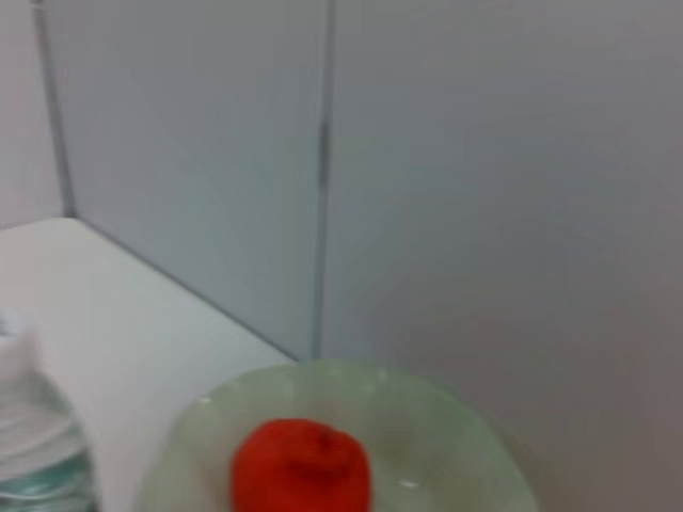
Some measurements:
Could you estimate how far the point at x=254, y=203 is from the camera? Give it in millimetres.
520 mm
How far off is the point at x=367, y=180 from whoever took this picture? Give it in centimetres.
42.9 cm
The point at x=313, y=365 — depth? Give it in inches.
18.0 in
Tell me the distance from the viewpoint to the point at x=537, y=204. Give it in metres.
0.352 m
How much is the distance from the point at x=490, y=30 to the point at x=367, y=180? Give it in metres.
0.129 m
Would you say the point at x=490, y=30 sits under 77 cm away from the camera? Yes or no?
yes
